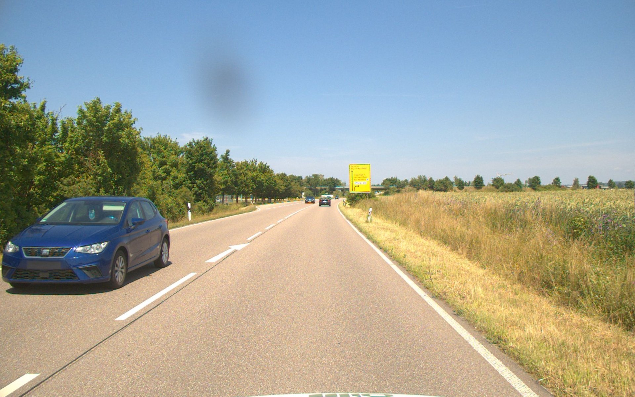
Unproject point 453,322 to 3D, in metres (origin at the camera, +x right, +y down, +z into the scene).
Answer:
(1.61, 1.49, 6.57)

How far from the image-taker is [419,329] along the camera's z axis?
6.22 meters

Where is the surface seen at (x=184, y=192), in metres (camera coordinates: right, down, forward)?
(-9.95, -0.20, 38.53)

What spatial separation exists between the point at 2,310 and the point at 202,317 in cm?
274

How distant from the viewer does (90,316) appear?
6.72 meters

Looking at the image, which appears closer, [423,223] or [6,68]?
[6,68]

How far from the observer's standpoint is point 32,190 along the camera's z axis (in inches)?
843

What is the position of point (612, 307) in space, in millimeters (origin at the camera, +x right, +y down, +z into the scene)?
(4182, 1544, 7702)

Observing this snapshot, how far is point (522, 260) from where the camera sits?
11.3m

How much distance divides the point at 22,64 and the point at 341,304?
42.4ft

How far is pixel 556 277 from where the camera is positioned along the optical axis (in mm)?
9367

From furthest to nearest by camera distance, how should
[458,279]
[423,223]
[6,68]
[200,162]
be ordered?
1. [200,162]
2. [423,223]
3. [6,68]
4. [458,279]

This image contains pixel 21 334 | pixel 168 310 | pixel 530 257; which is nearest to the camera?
pixel 21 334

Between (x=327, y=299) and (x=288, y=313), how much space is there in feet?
3.63

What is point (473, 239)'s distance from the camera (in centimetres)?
1478

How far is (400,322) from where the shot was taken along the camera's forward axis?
6591mm

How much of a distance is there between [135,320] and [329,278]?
422 cm

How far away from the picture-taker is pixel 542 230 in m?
12.8

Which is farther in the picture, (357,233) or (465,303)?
(357,233)

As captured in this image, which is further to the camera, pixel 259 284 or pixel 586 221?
pixel 586 221

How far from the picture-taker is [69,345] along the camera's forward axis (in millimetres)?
5451

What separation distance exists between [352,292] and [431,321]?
2222mm

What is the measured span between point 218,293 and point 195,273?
2.30m
